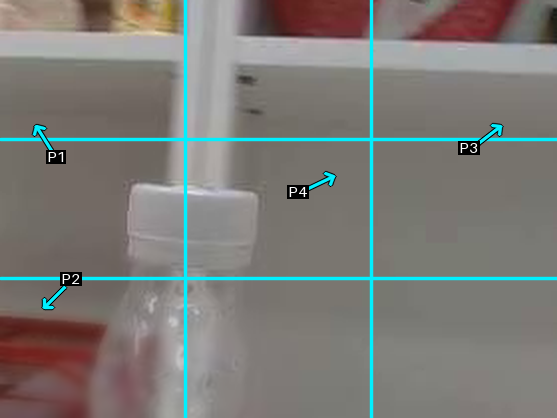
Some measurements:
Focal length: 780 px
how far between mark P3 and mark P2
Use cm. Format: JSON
{"estimate_cm": 45.7}
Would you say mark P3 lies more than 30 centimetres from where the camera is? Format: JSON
{"estimate": true}
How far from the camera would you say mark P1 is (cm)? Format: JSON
{"estimate_cm": 77.5}
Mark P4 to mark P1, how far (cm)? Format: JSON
{"estimate_cm": 29.8}
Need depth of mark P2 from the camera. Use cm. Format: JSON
{"estimate_cm": 76.8}
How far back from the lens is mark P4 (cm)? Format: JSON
{"estimate_cm": 76.4}
